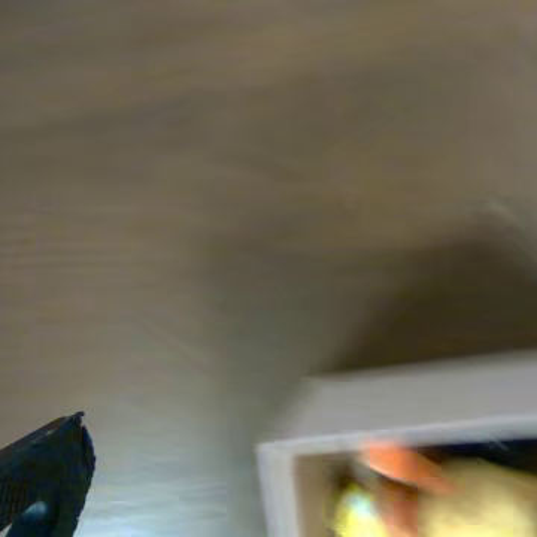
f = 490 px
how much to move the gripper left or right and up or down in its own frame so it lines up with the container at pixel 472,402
2.6 inches right; 3.0 inches down
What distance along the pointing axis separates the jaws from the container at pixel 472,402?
3.8 inches
